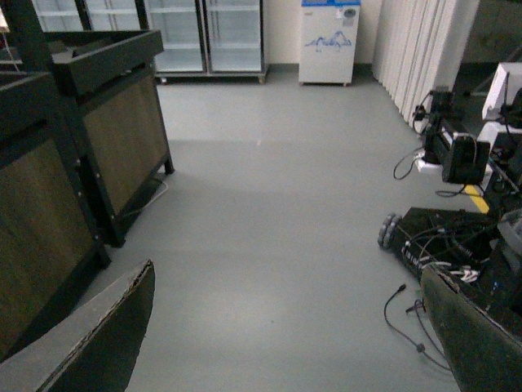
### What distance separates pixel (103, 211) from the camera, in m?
About 1.216 metres.

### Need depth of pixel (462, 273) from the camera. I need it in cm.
Estimated at 95.5 centimetres.

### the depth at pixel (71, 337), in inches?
2.7 inches from the camera.

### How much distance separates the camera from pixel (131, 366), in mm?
Somewhere near 87 millimetres.

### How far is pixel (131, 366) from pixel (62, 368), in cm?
Around 3.0 centimetres, point to point.

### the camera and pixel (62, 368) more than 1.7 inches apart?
yes

